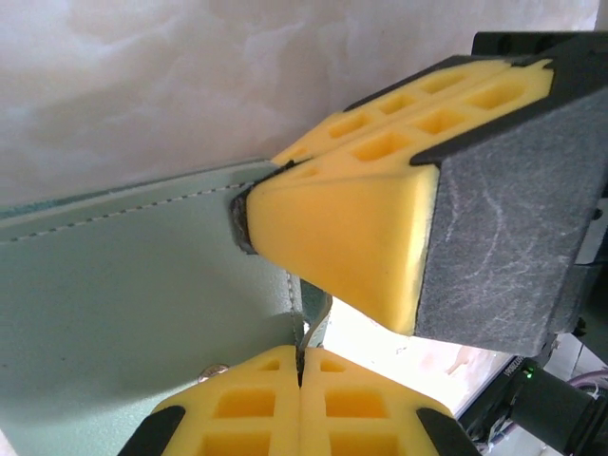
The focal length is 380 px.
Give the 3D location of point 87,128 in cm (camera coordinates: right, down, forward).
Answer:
(-4.7, -2.3, 8.2)

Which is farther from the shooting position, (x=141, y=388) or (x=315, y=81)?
(x=315, y=81)

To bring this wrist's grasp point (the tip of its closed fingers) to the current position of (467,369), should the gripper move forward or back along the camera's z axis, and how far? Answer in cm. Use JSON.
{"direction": "forward", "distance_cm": 20.8}

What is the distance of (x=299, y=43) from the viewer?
0.355ft

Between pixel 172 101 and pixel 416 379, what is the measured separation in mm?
226

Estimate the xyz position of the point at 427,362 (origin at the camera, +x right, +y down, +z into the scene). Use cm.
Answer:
(8.5, 8.6, 24.4)

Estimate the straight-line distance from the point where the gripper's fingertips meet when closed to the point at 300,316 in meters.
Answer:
0.01

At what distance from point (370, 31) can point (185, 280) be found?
10.0 cm

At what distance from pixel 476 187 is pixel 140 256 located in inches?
2.59

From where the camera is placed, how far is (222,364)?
0.10m

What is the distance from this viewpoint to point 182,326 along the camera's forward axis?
0.09 m

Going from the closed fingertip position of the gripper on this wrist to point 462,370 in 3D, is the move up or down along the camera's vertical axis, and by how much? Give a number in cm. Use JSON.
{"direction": "down", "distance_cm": 7.5}

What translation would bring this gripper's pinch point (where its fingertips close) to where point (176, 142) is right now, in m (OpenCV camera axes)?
(-0.032, -0.057, 0.002)

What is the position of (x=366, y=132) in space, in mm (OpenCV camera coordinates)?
(15, -22, 82)

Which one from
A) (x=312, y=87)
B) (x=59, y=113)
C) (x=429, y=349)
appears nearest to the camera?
(x=59, y=113)

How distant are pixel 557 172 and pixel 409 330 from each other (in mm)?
37

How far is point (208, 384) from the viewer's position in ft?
0.23

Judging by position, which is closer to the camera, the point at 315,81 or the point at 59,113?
the point at 59,113

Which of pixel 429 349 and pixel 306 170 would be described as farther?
pixel 429 349

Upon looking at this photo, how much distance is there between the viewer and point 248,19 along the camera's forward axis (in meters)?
0.10

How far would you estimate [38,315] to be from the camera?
2.87 inches

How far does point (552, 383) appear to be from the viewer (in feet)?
1.18

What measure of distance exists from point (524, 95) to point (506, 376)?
382 millimetres

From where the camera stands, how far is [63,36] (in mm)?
74

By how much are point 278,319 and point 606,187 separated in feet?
0.26

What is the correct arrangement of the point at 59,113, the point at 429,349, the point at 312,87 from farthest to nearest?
the point at 429,349
the point at 312,87
the point at 59,113

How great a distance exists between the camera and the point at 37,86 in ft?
0.24
